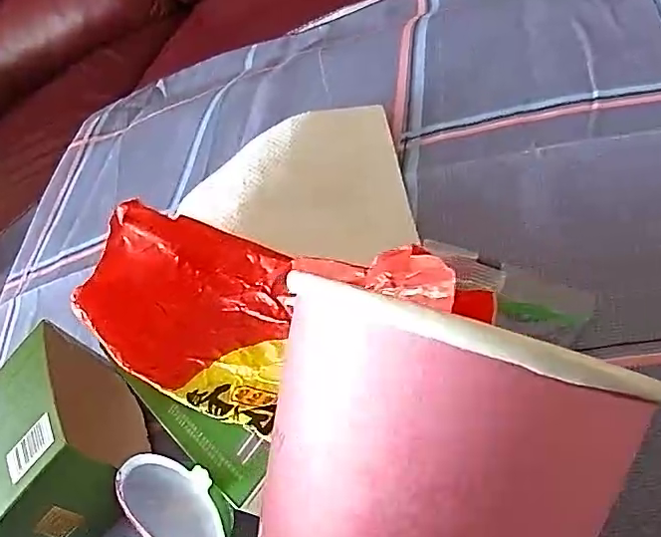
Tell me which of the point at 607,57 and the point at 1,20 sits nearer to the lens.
The point at 607,57
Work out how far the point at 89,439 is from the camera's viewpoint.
Approx. 25.6 cm
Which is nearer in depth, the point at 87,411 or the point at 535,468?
The point at 535,468
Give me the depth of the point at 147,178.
Approx. 46.2 cm
